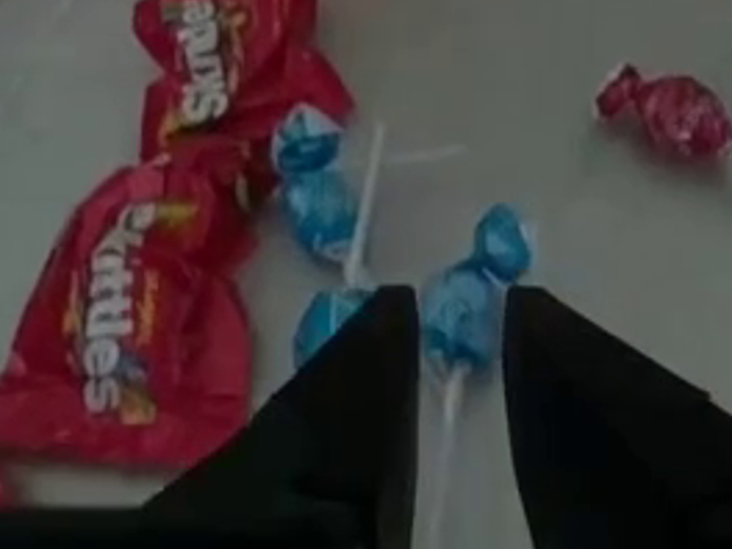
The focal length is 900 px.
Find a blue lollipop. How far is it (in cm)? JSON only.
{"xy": [464, 314], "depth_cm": 20.0}
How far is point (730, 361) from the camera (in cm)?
19.8
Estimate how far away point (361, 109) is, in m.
0.275
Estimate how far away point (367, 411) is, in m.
0.072
